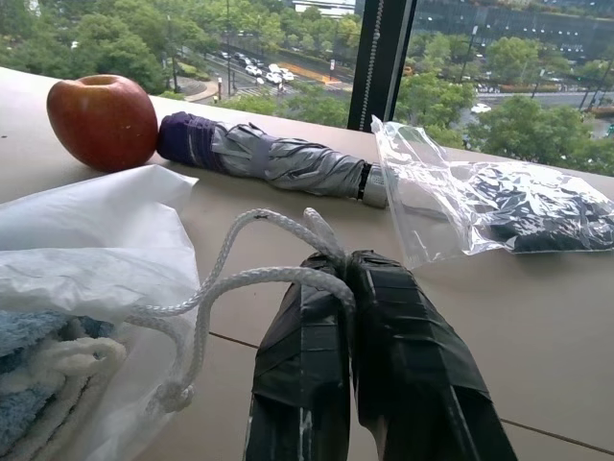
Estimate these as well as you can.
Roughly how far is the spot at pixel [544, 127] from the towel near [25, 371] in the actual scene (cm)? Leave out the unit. 108.0
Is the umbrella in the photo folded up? Yes, the umbrella is folded up.
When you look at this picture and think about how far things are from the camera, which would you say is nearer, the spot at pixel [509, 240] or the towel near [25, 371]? towel near [25, 371]
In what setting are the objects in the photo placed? A light-coloured surface beside a window
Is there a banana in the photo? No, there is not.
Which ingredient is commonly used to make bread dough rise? Yeast
